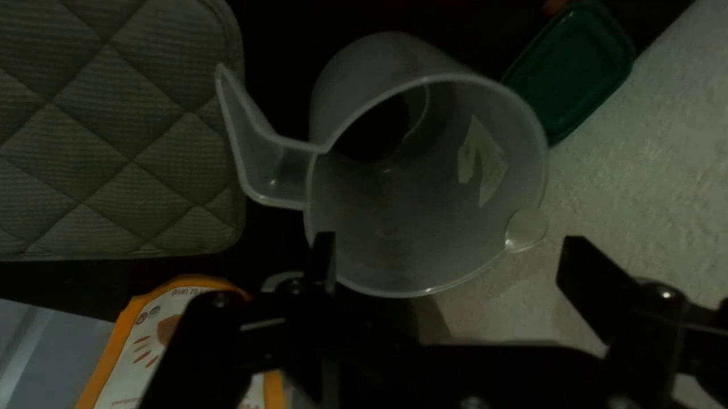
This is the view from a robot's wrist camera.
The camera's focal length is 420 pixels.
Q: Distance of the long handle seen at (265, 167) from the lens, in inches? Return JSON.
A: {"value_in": 8.0}
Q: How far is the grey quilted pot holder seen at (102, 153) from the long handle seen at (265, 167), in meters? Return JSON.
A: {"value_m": 0.142}
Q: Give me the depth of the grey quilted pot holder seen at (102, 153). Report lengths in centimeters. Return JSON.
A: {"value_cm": 27.2}
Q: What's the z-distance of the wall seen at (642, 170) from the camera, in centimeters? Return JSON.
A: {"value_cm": 30.3}
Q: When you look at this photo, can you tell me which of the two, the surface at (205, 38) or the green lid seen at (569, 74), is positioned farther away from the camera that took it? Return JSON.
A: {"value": "green lid seen at (569, 74)"}
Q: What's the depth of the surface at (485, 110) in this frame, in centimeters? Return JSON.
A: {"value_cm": 25.1}
